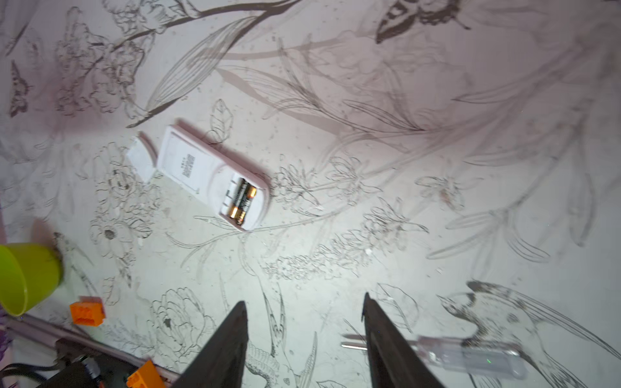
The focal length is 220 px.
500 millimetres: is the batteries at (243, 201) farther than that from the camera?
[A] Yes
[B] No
B
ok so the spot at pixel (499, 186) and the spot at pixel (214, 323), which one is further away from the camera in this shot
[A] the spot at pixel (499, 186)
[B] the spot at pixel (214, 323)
B
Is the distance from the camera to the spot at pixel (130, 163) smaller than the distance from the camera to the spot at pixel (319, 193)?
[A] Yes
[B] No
B
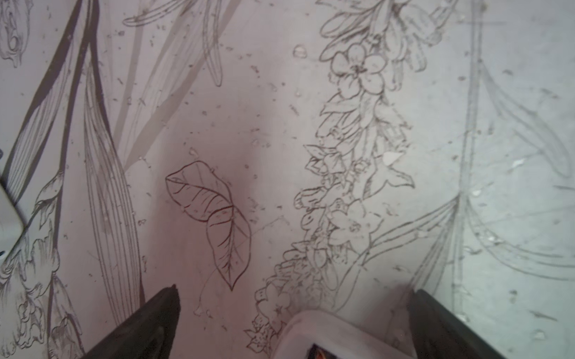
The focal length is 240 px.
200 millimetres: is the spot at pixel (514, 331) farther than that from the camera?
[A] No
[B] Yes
A
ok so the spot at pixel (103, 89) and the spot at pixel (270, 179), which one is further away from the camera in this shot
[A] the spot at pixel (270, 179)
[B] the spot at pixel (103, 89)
B
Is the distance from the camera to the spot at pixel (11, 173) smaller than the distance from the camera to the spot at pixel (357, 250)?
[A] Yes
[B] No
B
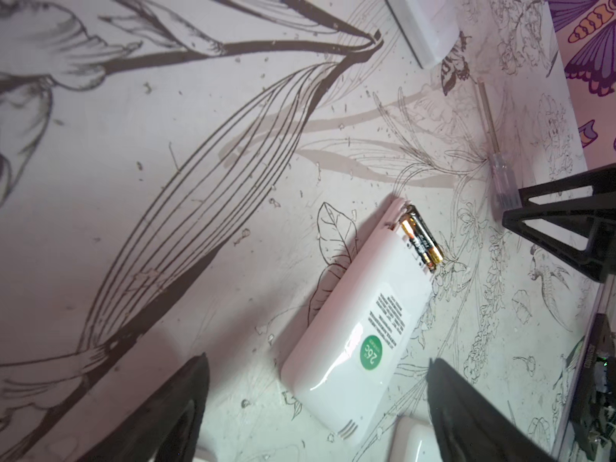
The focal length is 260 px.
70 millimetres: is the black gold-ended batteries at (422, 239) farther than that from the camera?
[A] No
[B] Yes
B
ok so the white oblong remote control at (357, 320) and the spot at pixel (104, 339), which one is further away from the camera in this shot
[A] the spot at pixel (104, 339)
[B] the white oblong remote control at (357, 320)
B
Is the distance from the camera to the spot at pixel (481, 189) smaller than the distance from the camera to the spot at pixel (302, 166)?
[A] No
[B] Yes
A
